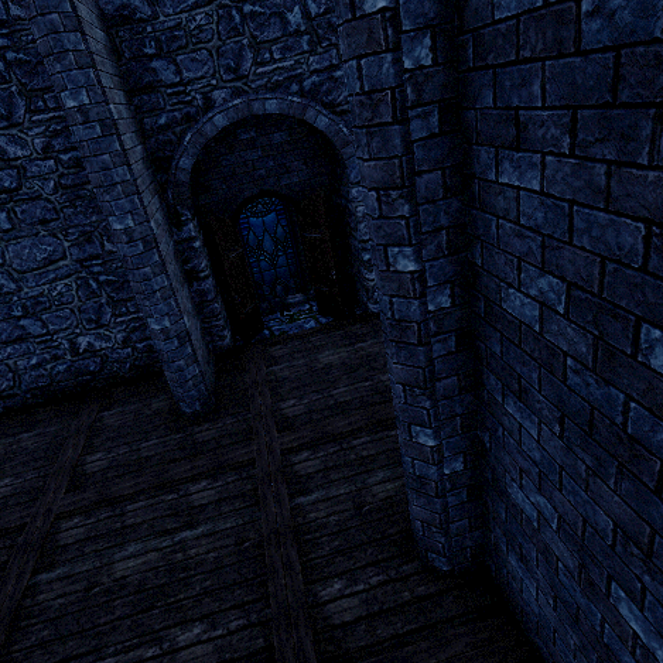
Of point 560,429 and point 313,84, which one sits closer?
point 560,429

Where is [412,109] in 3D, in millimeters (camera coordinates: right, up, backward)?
(451, 1262, -2490)

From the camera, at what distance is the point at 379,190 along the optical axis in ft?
9.16

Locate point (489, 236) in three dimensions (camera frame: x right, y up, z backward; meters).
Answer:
(0.91, 0.56, -2.65)

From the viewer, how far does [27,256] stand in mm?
7195

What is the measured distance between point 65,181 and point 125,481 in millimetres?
4680

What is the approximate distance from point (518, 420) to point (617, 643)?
1.20 meters

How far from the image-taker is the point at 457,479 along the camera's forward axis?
3897 millimetres

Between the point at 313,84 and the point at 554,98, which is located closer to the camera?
the point at 554,98

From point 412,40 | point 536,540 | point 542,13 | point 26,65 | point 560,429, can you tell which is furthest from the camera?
point 26,65

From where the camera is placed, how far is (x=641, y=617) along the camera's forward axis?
7.72ft

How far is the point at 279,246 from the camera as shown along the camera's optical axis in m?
11.1

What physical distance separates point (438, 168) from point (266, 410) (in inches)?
202

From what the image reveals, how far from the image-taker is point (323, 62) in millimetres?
6895

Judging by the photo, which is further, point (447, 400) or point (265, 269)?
point (265, 269)

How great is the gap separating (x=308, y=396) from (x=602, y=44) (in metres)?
6.14

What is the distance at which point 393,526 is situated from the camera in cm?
500

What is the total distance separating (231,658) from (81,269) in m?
6.17

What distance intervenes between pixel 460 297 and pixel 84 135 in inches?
188

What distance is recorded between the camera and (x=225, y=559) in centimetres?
497

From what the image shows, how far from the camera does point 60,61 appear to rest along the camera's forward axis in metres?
4.69

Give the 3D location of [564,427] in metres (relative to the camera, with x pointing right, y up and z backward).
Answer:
(1.21, -0.49, -2.49)

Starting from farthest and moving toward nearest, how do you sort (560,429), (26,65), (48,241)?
1. (48,241)
2. (26,65)
3. (560,429)
